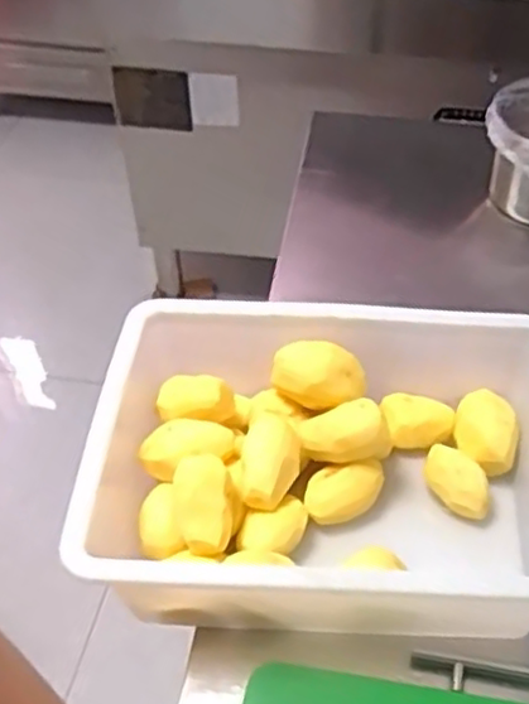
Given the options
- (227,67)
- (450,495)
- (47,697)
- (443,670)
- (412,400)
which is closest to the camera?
(47,697)

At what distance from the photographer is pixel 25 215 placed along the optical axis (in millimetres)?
2625

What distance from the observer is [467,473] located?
2.103 feet

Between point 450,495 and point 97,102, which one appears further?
point 97,102

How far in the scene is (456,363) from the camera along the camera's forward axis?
2.283 feet

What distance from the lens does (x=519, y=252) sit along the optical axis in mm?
1032

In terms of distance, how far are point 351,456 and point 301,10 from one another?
1.18 m

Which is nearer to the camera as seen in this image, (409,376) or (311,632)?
(311,632)

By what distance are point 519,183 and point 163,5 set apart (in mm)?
959

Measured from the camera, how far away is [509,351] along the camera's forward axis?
2.228 ft

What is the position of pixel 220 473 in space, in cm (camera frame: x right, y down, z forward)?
(-3.2, 9.3, 60.6)

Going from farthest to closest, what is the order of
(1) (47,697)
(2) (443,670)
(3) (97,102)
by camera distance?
(3) (97,102) > (2) (443,670) > (1) (47,697)

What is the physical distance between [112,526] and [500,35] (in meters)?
1.21

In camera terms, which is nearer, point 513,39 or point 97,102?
point 513,39

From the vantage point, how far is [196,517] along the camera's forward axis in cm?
57.9

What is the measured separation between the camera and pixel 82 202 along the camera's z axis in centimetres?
255.1

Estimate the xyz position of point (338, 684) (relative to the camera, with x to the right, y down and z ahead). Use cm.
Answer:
(5.2, 23.5, 54.2)

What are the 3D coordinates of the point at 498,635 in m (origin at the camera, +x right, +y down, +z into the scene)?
(0.173, 0.210, 0.564)

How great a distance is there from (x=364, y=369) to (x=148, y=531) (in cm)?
23.2

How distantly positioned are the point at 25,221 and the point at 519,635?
2.32 metres

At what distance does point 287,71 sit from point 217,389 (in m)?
1.12

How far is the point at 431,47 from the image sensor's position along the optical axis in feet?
5.03

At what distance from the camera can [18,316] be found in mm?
2554
